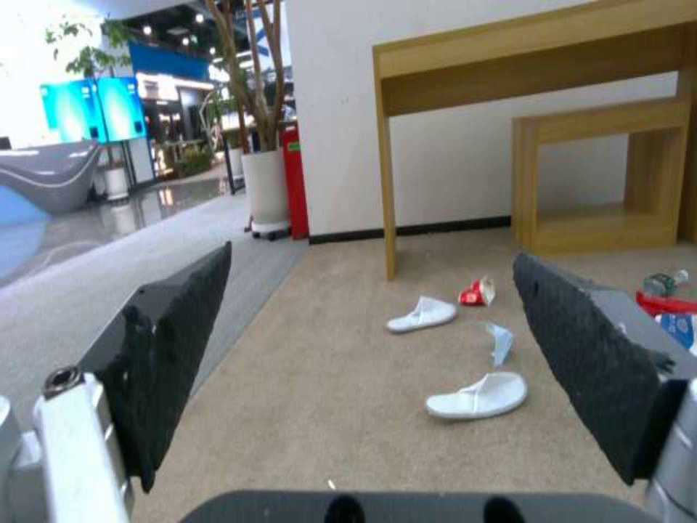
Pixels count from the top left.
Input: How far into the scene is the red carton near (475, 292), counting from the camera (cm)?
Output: Estimated at 127.0 centimetres.
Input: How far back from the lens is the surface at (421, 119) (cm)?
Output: Looks like 200.0 centimetres.
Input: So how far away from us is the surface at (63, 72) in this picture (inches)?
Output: Estimated at 223.1 inches.
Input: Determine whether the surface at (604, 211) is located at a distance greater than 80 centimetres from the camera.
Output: Yes.
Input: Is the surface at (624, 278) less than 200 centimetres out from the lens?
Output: Yes.
